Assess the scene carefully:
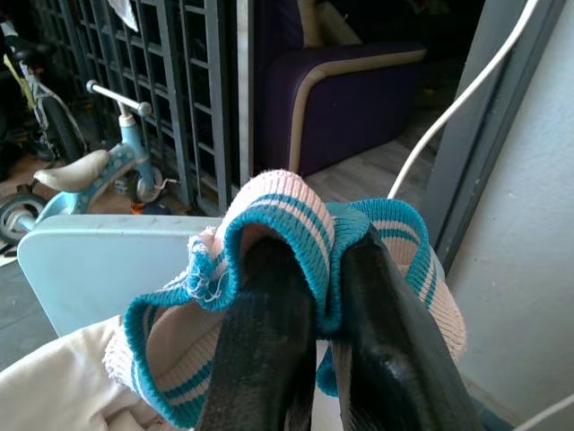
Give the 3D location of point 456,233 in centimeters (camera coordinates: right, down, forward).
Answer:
(31.0, 4.1, 66.7)

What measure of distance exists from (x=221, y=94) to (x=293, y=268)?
3.427 ft

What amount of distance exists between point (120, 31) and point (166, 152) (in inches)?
17.51

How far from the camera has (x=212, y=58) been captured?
3.327ft

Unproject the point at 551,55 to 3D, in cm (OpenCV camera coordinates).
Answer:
(36.8, -21.7, 51.0)

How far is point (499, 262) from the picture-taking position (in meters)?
0.669

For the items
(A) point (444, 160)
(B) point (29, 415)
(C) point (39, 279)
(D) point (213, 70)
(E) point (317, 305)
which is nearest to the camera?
(E) point (317, 305)

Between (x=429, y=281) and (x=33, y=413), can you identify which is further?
(x=33, y=413)

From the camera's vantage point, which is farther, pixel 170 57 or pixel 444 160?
pixel 170 57

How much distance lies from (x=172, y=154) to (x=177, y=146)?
0.145 metres

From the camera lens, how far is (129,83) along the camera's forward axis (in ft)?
4.616

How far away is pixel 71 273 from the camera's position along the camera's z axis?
1.104 feet

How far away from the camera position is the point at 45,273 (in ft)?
1.107

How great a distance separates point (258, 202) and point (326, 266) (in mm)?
18

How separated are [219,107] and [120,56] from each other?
1.889 feet

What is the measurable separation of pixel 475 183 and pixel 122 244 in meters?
0.545

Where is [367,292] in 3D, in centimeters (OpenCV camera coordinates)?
(1.3, 1.4, 6.0)

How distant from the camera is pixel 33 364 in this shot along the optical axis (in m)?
0.262

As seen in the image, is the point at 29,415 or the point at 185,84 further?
the point at 185,84

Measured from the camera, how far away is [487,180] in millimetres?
632

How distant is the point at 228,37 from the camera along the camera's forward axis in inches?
41.37

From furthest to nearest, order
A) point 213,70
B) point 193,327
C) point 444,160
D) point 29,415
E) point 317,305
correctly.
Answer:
point 213,70 → point 444,160 → point 29,415 → point 193,327 → point 317,305

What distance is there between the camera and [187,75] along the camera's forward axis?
3.658 ft
